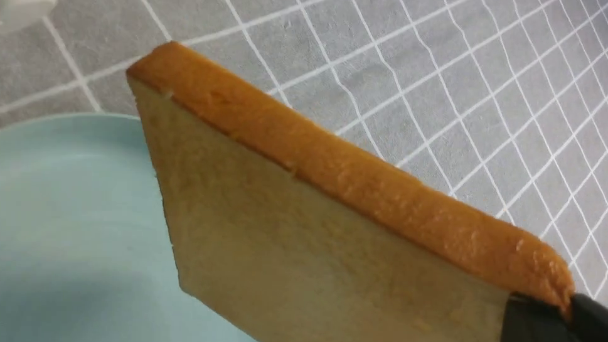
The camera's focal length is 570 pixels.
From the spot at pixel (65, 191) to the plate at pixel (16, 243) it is 0.030 m.
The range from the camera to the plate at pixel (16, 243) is 0.236 m.
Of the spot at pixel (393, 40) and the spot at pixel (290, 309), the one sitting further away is the spot at pixel (393, 40).
